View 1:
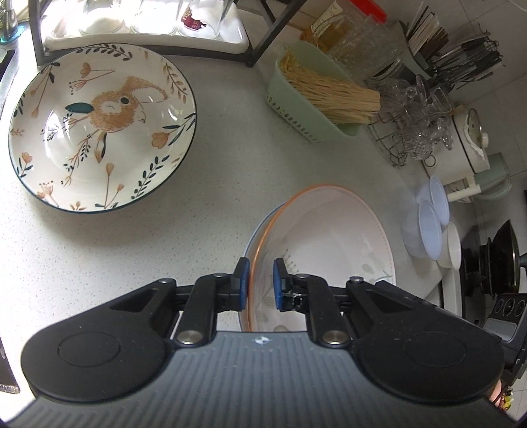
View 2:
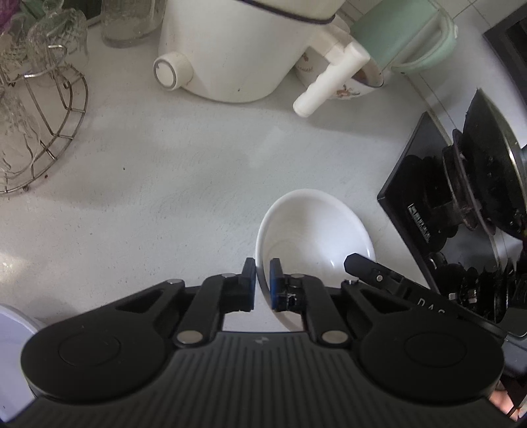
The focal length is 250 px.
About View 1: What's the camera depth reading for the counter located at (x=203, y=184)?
23 centimetres.
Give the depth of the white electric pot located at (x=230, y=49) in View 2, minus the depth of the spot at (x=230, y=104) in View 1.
-9 centimetres.
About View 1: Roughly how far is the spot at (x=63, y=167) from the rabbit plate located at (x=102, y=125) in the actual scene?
5 centimetres.
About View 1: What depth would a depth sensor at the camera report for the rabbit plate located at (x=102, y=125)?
18 centimetres.
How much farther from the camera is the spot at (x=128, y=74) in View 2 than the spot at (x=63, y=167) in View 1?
6 centimetres.
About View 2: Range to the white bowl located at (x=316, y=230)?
21 centimetres.
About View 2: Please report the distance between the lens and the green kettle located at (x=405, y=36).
33 centimetres.
